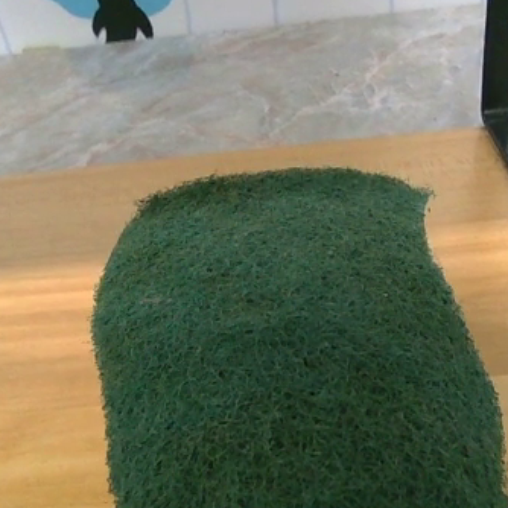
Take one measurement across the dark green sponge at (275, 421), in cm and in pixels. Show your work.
Physical size ≈ 6.0 cm
Edges: (107, 422), (500, 420)
Size in pixels = √((500 − 107)² + (422 − 420)²) = 393 px
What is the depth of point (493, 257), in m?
0.165
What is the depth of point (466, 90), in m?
0.270
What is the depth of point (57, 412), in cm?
13.9
